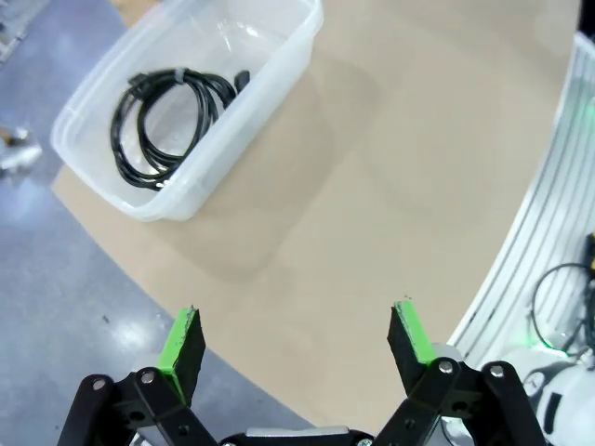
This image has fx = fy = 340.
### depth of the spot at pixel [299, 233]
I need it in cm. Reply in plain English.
It's 39.7 centimetres away.

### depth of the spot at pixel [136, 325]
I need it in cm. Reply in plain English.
It's 130.4 centimetres away.

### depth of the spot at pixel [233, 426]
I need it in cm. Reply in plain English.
It's 120.3 centimetres away.

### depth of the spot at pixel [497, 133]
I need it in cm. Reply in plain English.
It's 40.5 centimetres away.

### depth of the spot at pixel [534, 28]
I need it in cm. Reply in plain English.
It's 44.1 centimetres away.

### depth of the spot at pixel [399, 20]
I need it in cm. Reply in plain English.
It's 45.1 centimetres away.

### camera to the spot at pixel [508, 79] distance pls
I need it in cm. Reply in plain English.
The depth is 42.1 centimetres.

